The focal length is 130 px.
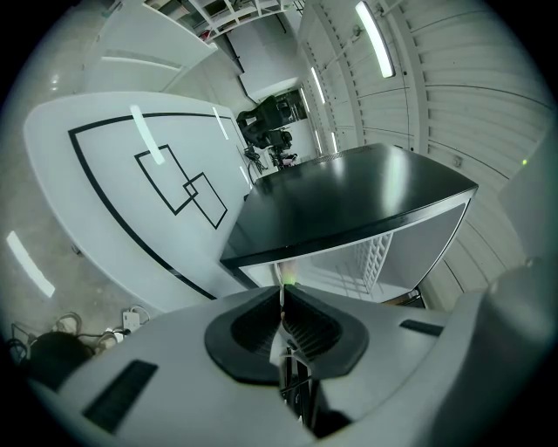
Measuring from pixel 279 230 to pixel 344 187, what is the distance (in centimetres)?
12.7

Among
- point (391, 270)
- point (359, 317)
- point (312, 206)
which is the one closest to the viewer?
point (359, 317)

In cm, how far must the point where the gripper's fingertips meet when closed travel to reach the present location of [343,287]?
38.0

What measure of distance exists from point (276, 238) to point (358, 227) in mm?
100

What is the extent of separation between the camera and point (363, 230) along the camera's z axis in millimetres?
132

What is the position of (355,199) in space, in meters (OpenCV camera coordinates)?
(0.106, -0.033, 0.168)

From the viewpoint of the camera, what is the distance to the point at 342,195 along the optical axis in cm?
18.4

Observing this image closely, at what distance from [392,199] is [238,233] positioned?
23.5 centimetres

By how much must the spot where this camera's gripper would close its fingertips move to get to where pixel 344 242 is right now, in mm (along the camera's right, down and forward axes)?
(66, -32, 30)

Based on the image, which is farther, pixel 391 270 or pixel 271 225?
pixel 391 270

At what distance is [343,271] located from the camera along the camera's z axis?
42.6cm

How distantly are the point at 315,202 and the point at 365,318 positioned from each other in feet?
0.554

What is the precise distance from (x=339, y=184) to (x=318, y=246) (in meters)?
0.124

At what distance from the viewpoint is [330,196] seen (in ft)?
0.632

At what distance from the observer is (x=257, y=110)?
1465mm

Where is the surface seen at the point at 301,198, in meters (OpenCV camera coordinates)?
(0.037, -0.042, 0.220)

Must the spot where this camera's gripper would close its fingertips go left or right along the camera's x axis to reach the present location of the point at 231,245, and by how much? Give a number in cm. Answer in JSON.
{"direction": "left", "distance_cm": 8.3}

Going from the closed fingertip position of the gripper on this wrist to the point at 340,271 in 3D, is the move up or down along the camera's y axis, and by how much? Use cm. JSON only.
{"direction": "down", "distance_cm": 12.0}

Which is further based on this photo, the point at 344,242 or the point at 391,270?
the point at 391,270

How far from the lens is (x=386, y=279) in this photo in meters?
0.346

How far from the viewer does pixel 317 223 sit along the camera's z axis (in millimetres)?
162

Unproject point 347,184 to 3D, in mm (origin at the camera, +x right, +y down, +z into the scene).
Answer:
(113, -64, 200)

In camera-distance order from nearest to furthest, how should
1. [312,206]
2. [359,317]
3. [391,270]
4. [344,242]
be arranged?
[359,317] → [344,242] → [312,206] → [391,270]

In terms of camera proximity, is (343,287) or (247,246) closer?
(247,246)

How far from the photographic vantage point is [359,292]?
1.173ft

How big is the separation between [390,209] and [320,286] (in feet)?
1.210

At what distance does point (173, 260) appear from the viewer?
130mm
